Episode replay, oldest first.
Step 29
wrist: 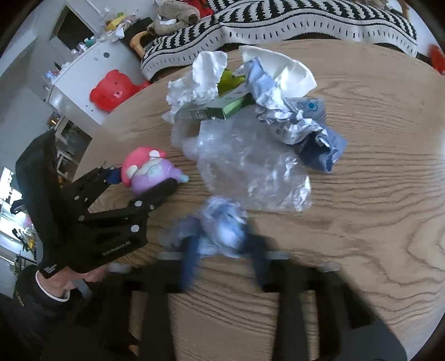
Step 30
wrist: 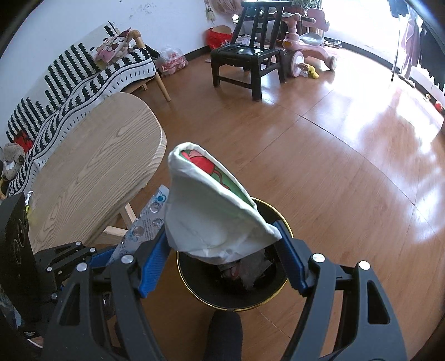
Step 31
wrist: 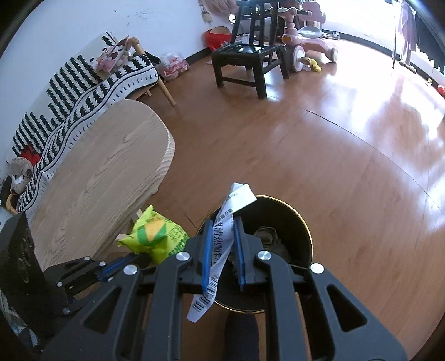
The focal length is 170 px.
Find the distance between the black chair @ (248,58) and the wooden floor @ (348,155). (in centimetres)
72.7 cm

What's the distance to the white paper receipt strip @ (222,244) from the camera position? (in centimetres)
10.8 cm

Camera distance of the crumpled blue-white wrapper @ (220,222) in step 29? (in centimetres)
10.6 cm

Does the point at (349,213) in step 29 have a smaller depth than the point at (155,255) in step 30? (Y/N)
N

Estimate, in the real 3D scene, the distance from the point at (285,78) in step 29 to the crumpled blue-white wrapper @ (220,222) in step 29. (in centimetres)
14.9 cm

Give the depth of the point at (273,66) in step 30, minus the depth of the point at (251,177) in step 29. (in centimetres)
71.9 cm

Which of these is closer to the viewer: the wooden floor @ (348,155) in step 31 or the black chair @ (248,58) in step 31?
the wooden floor

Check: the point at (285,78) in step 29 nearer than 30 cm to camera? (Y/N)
Y

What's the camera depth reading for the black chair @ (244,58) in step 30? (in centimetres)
77.4 cm

